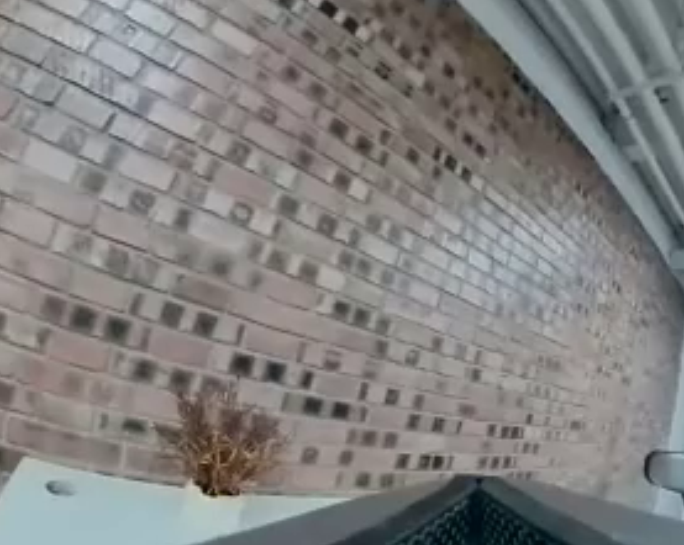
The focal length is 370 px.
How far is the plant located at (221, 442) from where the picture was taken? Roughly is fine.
~0.6 m

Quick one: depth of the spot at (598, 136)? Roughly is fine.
~1.6 m

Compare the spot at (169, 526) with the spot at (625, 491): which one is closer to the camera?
the spot at (169, 526)

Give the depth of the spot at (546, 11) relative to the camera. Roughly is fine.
~1.3 m

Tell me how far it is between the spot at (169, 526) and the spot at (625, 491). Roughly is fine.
~2.6 m

